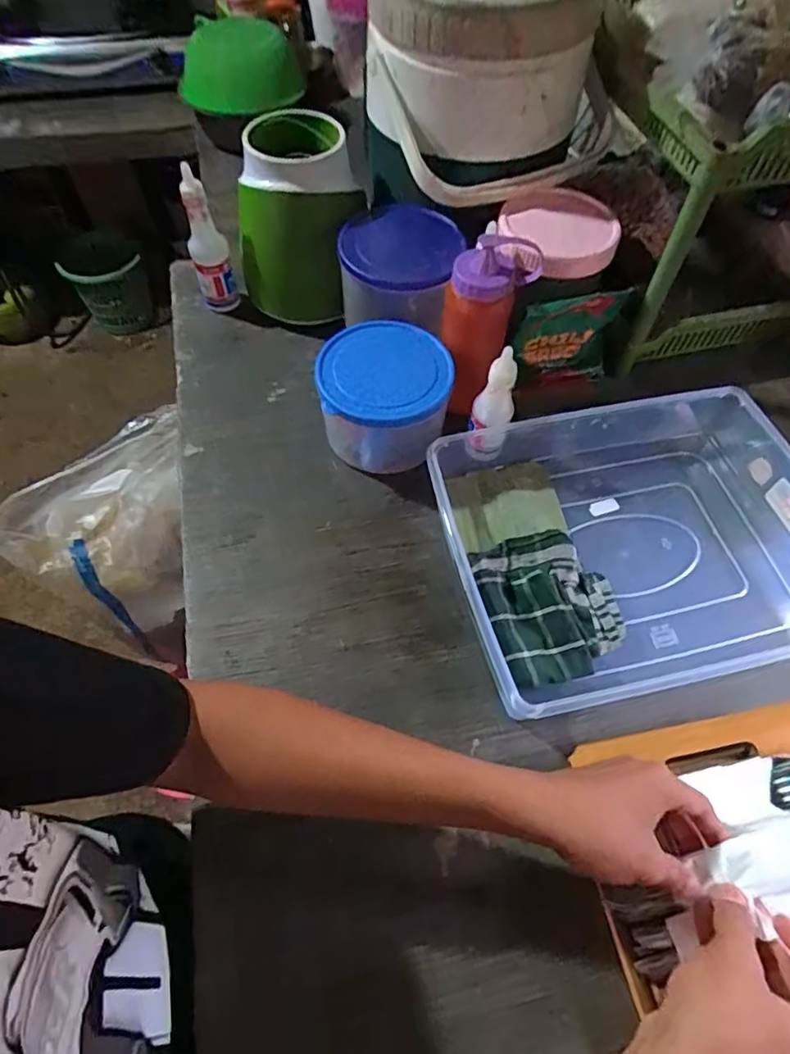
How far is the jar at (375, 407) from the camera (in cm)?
61.4
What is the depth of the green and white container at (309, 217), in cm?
69.2
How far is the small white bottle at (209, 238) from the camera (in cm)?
68.7
